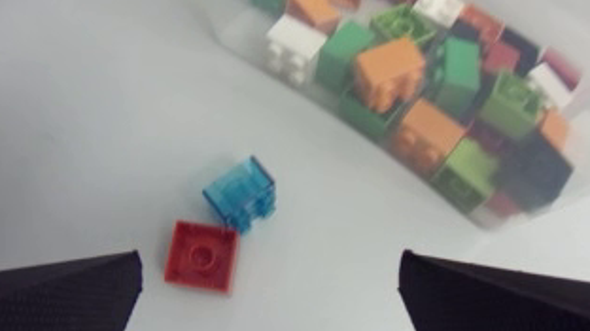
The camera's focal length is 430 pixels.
Suppose the picture is drawn on a screen starting at its bottom row. Which shows up first, the small red square duplo brick at (203, 250) or the green duplo brick at (464, 180)?
Answer: the small red square duplo brick
If the small red square duplo brick at (203, 250) and the green duplo brick at (464, 180) traded places, would the small red square duplo brick at (203, 250) end up to the left or right of the green duplo brick at (464, 180)?
Answer: right
Suppose the lens faces north horizontally: is the green duplo brick at (464, 180) more to the west or east of the image centre?
Answer: east
Suppose the photo is turned upside down. Does the small red square duplo brick at (203, 250) end up nearer the top than the green duplo brick at (464, 180)?
Answer: yes
If the small red square duplo brick at (203, 250) were dragged vertically to the bottom of the photo, would the bottom-left quarter contain it?
Answer: yes
